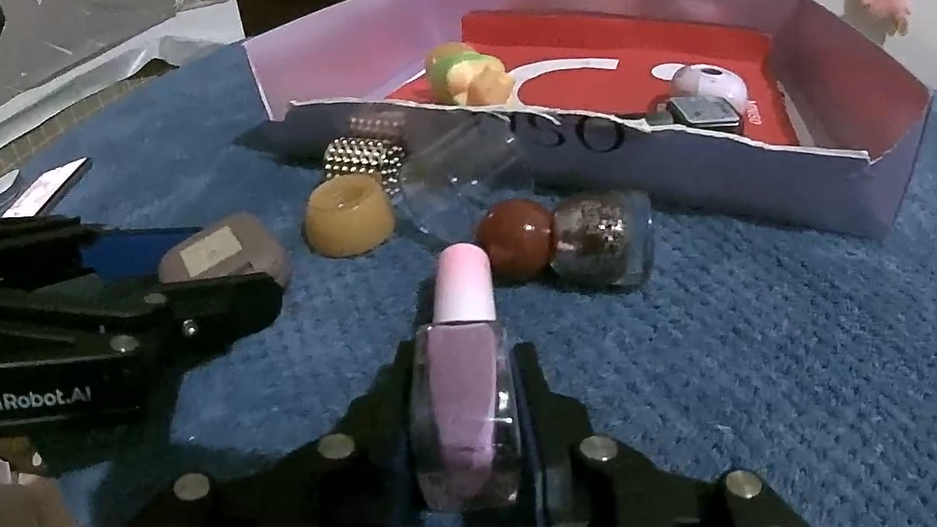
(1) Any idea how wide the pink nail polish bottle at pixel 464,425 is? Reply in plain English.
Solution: 2.0 centimeters wide.
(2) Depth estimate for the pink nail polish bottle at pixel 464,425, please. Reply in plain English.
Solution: Depth: 8.7 centimeters.
